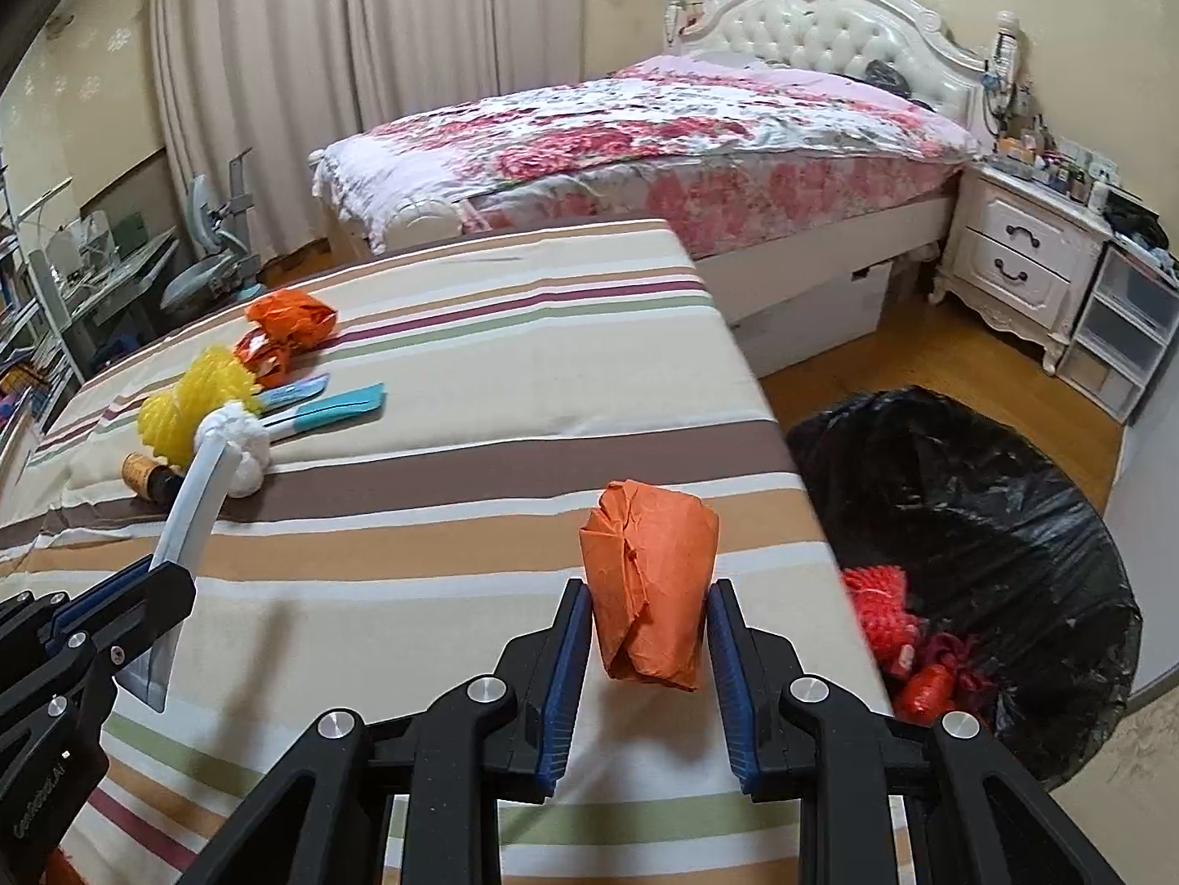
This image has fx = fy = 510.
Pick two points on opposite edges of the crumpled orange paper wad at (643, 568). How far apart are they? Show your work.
Actual size ≈ 5.0 cm
Endpoints: (629, 681), (655, 485)
Apparent size = √((655 - 629)² + (681 - 485)²) = 198 px
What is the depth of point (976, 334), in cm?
142.0
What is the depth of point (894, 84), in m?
1.326
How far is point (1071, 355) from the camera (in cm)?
120.4
